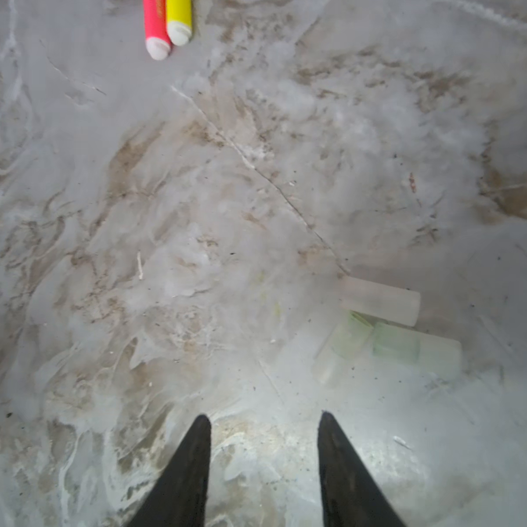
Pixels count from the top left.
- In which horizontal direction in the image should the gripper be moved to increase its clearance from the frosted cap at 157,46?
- right
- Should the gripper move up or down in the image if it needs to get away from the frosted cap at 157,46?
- down
